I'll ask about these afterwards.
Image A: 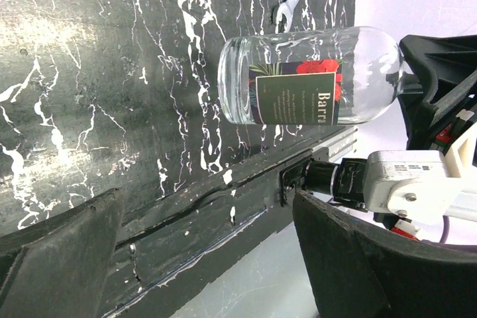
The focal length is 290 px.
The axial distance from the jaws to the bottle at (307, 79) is 12.4 cm.
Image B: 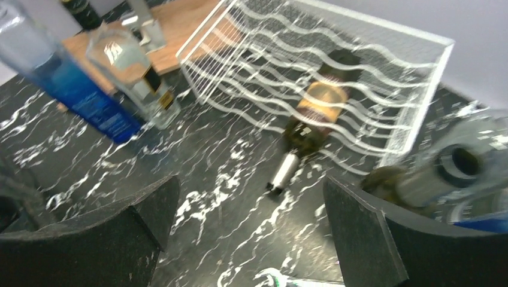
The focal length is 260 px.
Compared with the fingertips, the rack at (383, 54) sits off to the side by 22.6 cm right.
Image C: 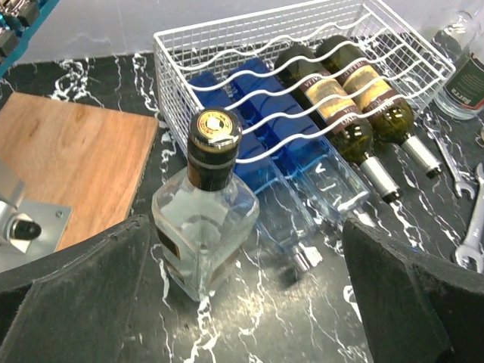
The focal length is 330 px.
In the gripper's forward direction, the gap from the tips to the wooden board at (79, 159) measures 23.2 cm.
